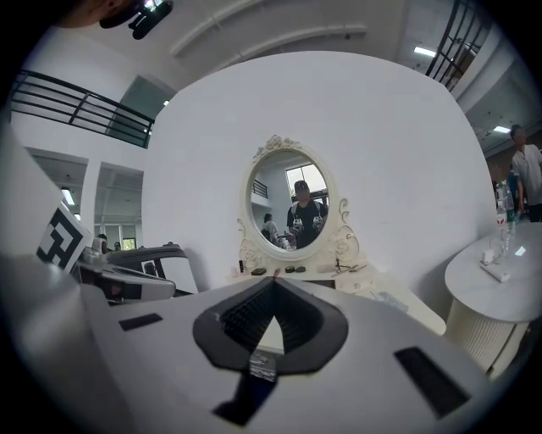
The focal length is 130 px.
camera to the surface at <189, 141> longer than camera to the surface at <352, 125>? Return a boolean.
True
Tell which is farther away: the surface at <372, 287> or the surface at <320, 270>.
The surface at <320, 270>
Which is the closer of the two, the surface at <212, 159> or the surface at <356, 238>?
The surface at <356, 238>
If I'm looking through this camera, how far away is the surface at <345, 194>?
58.4 cm
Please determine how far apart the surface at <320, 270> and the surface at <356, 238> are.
23.3 cm
